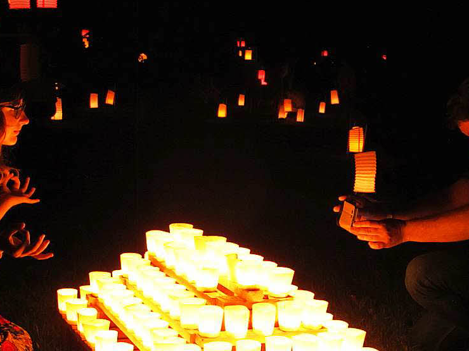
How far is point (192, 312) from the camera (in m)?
3.492
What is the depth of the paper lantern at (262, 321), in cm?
351.5
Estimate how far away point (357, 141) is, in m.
5.578
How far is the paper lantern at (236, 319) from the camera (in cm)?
344.9
